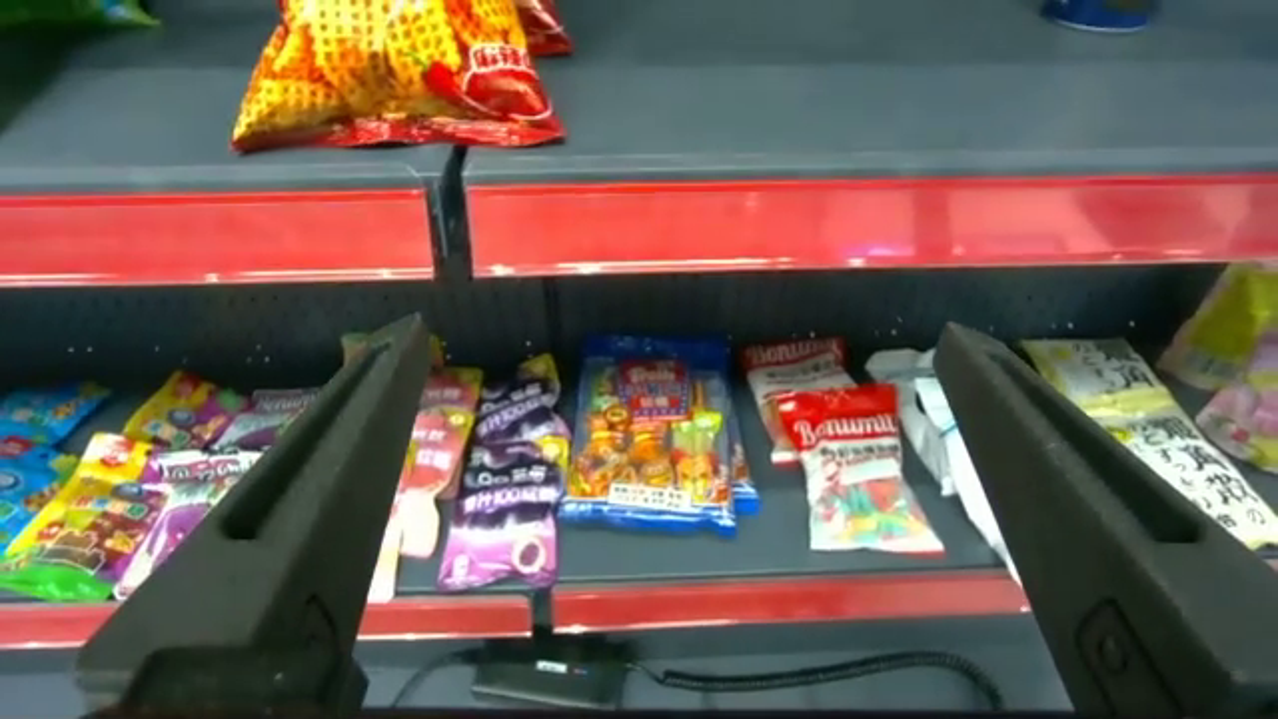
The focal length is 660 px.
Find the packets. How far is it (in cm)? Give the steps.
Location: (647, 442)
Endpoints: (575, 427), (732, 437)
Span in pixels = √((732 - 575)² + (437 - 427)²) = 157 px
Physical span ≈ 15.2 cm
Distance = focal length × physical span / span in pixels = 660 × 15.2 / 157 = 63.9 cm
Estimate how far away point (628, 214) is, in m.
0.284
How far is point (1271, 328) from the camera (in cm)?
60.9
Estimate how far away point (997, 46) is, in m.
0.394
